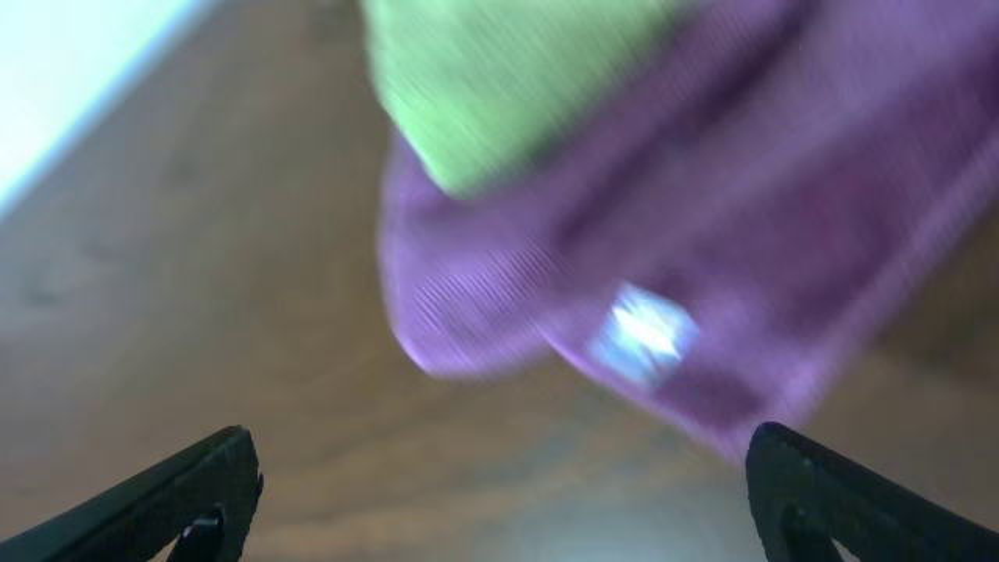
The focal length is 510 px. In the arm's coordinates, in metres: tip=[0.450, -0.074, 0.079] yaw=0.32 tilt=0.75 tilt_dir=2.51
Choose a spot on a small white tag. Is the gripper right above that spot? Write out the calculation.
Small white tag: at (647, 336)
Where the gripper would land: (620, 418)
Gap right in the picture: about 0.011 m
Gap up in the picture: about 0.027 m
Picture right, in the arm's axes = (cos(yaw), sin(yaw)) = (cos(0.32), sin(0.32)) = (0.949, 0.315)
Picture up, in the arm's axes = (-sin(yaw), cos(yaw)) = (-0.315, 0.949)
Move = gap right * picture right + gap up * picture up = 0.011 * (0.949, 0.315) + 0.027 * (-0.315, 0.949) = (0.002, 0.029) m
Target = tip + move = (0.450, -0.074) + (0.002, 0.029) = (0.452, -0.045) m
Length of the move = sqrt(0.002^2 + 0.029^2) = 0.029 m
Lined up (within 0.02 m)? 0.029 >= 0.02, so no
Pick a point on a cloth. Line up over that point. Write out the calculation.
Cloth: at (765, 189)
Where the gripper would land: (620, 418)
Gap right in the picture: about 0.049 m
Gap up in the picture: about 0.069 m
Picture right, in the arm's axes = (cos(yaw), sin(yaw)) = (cos(0.32), sin(0.32)) = (0.949, 0.315)
Picture up, in the arm's axes = (-sin(yaw), cos(yaw)) = (-0.315, 0.949)
Move = gap right * picture right + gap up * picture up = 0.049 * (0.949, 0.315) + 0.069 * (-0.315, 0.949) = (0.025, 0.081) m
Target = tip + move = (0.450, -0.074) + (0.025, 0.081) = (0.475, 0.007) m
Length of the move = sqrt(0.025^2 + 0.081^2) = 0.085 m
Already lined up (within 0.02 m)? 0.085 >= 0.02, so no
